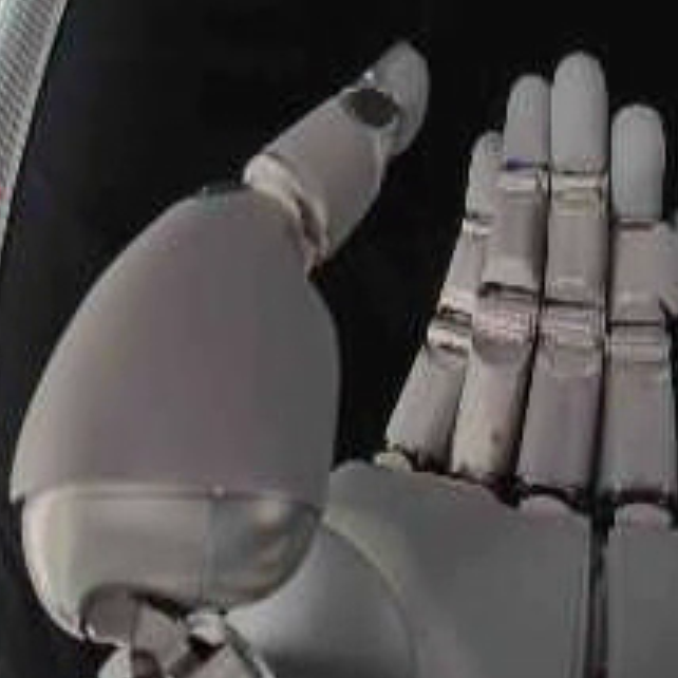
Operator: Report the depth value at point x=39, y=77. (in cm) Just the number.
Robot: 94.6
Operator: Report the depth value at point x=11, y=153. (in cm) Just the number.
Robot: 91.8
Operator: Report the depth value at point x=58, y=153. (in cm) Just the number.
Robot: 85.5
Operator: Report the depth value at point x=39, y=191. (in cm) Just the number.
Robot: 87.5
Operator: Report the depth value at point x=58, y=134. (in cm) Just the number.
Robot: 86.9
Operator: Report the depth value at point x=1, y=74. (in cm) Just the number.
Robot: 87.0
Operator: How far apart are point x=1, y=74 and point x=39, y=191 in real space, point to point (cm)? Just the number.
Robot: 33.2
